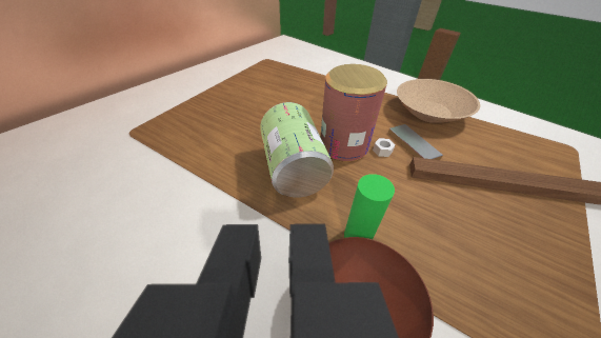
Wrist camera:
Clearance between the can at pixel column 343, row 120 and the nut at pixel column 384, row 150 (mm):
7 mm
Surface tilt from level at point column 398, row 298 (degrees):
36 deg
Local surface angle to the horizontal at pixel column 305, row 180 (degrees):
90 deg
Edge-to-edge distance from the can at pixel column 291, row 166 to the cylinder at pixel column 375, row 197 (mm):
52 mm
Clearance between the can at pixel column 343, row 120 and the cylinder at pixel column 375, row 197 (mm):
104 mm
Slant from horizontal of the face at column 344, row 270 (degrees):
33 deg
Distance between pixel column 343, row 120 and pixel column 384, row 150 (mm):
91 mm
